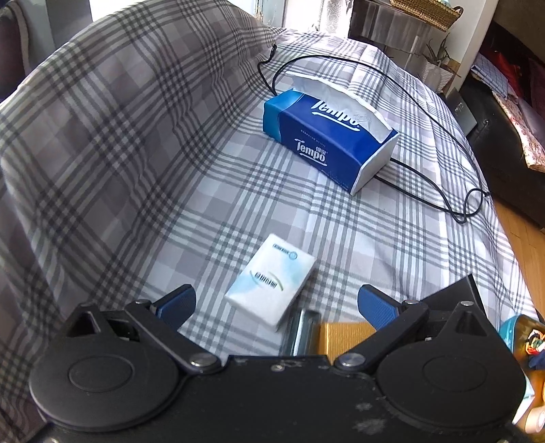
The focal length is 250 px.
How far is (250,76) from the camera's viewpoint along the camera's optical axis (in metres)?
0.40

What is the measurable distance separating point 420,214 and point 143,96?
357mm

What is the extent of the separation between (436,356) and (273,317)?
6.28 inches

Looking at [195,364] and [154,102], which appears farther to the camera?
[154,102]

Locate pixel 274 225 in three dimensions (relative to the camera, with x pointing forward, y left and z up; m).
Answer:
(0.278, 0.006, -0.001)

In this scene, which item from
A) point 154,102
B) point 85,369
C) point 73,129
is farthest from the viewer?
point 154,102

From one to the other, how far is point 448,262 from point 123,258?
0.37 metres

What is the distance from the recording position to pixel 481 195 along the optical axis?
347mm

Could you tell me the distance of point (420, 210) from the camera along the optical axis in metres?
0.31

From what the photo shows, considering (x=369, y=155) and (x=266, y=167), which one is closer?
(x=369, y=155)

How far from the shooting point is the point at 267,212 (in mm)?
285

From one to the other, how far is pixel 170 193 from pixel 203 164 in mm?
62

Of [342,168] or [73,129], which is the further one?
[342,168]

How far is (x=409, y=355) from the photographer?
0.06 metres

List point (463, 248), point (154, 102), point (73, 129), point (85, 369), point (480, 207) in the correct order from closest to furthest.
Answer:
1. point (85, 369)
2. point (73, 129)
3. point (154, 102)
4. point (463, 248)
5. point (480, 207)

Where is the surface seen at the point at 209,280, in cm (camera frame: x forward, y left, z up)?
(23.8, 6.8, -5.4)

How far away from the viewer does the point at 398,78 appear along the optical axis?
51.4cm

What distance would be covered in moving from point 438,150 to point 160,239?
462 millimetres

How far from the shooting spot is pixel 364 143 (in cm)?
27.1

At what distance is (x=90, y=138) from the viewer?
16.5 centimetres

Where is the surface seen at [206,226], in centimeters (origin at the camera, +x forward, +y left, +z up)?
(26.9, 7.9, -0.2)

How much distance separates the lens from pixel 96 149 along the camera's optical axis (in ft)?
0.57

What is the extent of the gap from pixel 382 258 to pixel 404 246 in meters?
0.04
